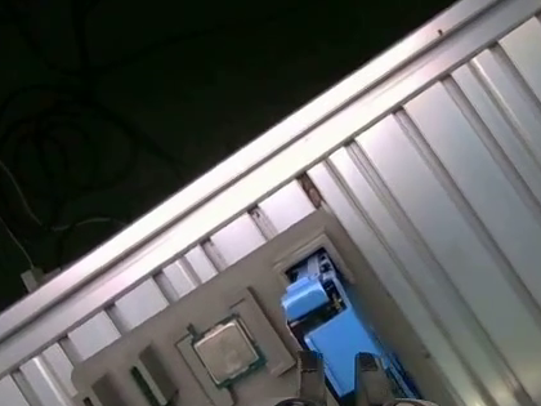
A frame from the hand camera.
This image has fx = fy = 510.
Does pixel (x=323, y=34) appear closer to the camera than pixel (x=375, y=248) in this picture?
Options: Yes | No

No

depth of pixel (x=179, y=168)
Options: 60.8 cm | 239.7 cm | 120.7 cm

120.7 cm

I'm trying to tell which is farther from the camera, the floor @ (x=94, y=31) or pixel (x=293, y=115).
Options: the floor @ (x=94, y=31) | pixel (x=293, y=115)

the floor @ (x=94, y=31)

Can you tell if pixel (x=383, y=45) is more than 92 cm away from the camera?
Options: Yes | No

Yes

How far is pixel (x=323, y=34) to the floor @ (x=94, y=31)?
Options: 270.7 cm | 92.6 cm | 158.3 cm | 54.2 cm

54.2 cm

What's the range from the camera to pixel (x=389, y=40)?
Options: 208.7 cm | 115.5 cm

115.5 cm

